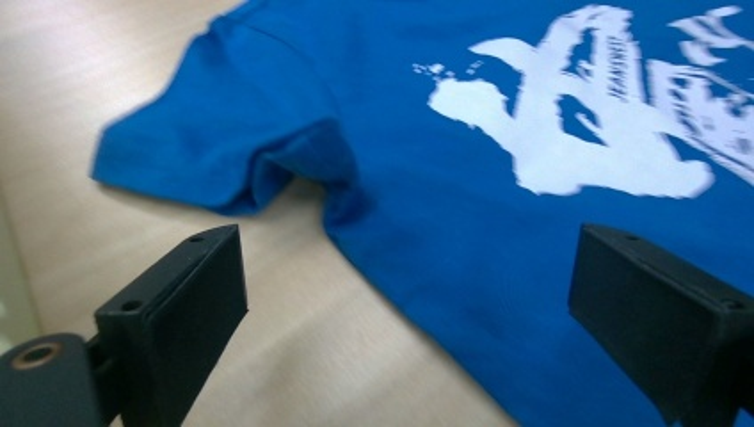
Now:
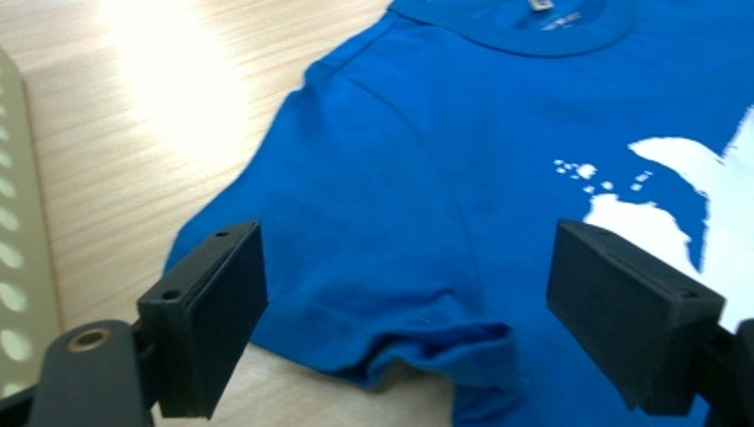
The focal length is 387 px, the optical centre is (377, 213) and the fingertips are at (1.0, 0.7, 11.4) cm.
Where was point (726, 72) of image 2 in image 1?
out of view
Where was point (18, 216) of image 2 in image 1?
out of view
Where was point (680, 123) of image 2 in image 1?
[506, 28]
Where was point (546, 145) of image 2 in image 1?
[405, 54]
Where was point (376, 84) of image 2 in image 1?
[270, 28]
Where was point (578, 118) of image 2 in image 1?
[431, 35]
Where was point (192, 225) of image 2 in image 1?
[117, 132]
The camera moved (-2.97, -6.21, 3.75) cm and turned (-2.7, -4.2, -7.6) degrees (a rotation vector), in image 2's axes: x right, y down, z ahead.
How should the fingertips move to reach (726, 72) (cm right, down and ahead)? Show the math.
In image 1: out of view, so can't triangulate
Depth by eye ≈ 18.6 cm
Right of the camera ≈ 16.9 cm
Down from the camera ≈ -6.9 cm
Offset = (right, down, depth) - fingertips = (16.9, -6.9, 18.6) - (1.0, 0.7, 11.4) = (15.9, -7.6, 7.2) cm
Between the fingers? no
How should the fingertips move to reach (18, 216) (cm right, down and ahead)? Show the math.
In image 1: out of view, so can't triangulate
Depth by eye ≈ 12.8 cm
Right of the camera = (x - centre x) * depth / focal length = (18 - 377) * 12.8 / 387 = -11.9 cm
Down from the camera = (y - centre y) * depth / focal length = (216 - 213) * 12.8 / 387 = 0.1 cm
Offset = (right, down, depth) - fingertips = (-11.9, 0.1, 12.8) - (1.0, 0.7, 11.4) = (-12.9, -0.6, 1.4) cm
Between the fingers? no
